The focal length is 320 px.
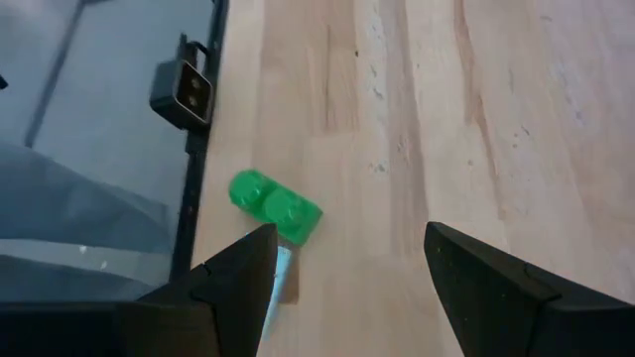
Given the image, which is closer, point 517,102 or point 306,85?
point 517,102

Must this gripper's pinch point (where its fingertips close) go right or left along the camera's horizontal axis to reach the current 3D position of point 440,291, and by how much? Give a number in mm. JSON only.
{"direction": "right", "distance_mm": 25}

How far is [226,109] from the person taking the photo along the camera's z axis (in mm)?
299

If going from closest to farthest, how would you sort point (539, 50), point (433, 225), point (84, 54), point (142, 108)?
point (433, 225), point (539, 50), point (142, 108), point (84, 54)

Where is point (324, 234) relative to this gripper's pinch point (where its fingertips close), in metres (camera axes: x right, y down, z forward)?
(-0.006, 0.021, 0.127)

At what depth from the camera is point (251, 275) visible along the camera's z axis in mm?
77

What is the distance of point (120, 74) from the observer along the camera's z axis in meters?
1.484

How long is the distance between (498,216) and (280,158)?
167 mm

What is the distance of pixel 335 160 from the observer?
0.254 metres

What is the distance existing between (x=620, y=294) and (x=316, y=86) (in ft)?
0.817

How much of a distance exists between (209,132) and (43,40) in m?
2.198

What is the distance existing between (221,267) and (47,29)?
2.468 m

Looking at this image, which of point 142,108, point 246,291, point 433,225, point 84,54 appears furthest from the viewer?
point 84,54

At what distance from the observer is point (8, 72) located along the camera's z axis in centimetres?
176.2

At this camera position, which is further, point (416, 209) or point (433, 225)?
point (416, 209)

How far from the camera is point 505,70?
242mm

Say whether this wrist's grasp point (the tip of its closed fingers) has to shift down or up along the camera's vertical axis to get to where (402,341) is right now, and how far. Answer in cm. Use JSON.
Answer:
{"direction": "down", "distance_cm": 8.2}

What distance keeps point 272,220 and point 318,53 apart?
0.167 meters

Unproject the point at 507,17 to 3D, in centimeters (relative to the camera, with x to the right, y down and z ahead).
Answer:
(15.2, -13.3, 25.7)

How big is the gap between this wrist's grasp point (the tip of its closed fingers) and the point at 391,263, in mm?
121

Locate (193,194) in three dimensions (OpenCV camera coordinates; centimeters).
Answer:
(-10.9, 1.2, 27.9)

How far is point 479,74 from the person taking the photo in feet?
0.808

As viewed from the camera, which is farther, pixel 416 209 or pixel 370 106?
pixel 370 106

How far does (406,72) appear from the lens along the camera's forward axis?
0.865 feet

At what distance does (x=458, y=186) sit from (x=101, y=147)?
59.48 inches

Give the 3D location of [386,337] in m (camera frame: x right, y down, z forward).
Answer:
(0.043, 0.100, 0.204)

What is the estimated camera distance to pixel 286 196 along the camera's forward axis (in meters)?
0.217
